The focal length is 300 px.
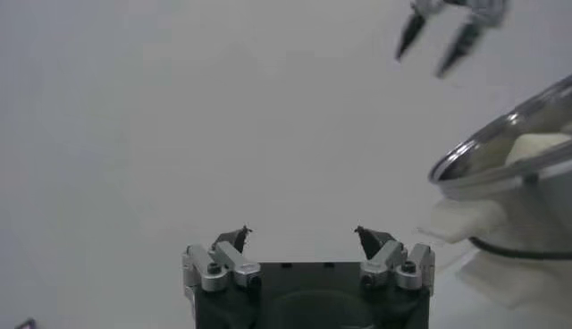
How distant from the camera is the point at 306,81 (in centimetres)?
62.0

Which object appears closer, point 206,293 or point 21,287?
point 206,293

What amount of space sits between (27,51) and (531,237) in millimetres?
939

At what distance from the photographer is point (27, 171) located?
2.155 ft

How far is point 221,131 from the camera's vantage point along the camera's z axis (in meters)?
0.631

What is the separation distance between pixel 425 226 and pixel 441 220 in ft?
0.064

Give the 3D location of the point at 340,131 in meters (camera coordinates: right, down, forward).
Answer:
(0.111, -0.070, 0.613)

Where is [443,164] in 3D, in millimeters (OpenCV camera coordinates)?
(187, -2, 350)

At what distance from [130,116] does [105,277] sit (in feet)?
1.176

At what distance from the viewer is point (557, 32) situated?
0.579m

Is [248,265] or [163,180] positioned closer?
[248,265]

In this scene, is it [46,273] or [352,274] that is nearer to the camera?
[352,274]

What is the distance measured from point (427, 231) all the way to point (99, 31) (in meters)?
0.755

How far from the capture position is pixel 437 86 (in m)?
0.599

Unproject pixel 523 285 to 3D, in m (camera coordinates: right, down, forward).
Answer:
(0.194, 0.099, 0.240)

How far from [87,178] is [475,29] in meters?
0.751

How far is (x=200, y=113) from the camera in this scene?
2.082 feet

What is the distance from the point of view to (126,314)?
2.092ft

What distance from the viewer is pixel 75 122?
65.3 centimetres

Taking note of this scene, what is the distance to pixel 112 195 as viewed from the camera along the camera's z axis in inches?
25.38

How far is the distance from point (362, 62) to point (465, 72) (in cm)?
20.8
